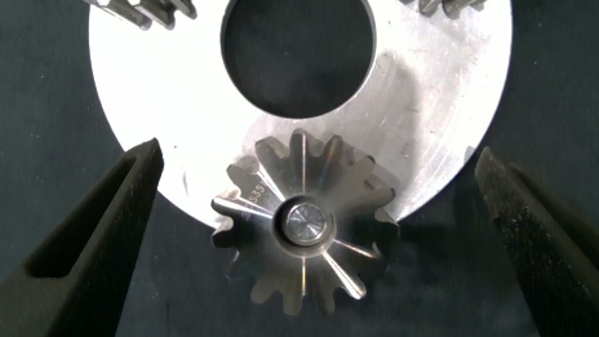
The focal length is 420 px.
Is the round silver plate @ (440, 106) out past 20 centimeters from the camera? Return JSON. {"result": false}
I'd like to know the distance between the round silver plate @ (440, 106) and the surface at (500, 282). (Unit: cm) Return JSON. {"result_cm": 7.0}
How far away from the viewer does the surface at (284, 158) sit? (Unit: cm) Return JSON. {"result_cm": 10.7}
